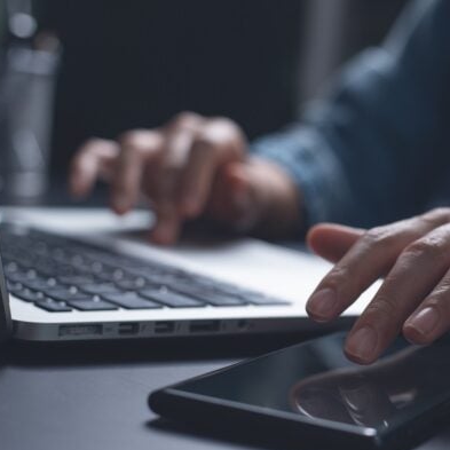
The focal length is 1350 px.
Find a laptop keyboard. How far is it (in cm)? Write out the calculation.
Position in the image: (104, 278)
Endpoints: (4, 260), (287, 304)
Apparent span = sqrt((287 - 4)^2 + (304 - 260)^2) = 286 px
True span ≈ 13.9 cm
Depth = focal length * true span / apparent span = 1350 * 13.9 / 286 = 65.6 cm
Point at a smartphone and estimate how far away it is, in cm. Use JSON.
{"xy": [334, 395], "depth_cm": 50.7}
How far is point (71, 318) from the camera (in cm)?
56.2
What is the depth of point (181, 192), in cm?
88.1
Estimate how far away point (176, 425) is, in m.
0.495
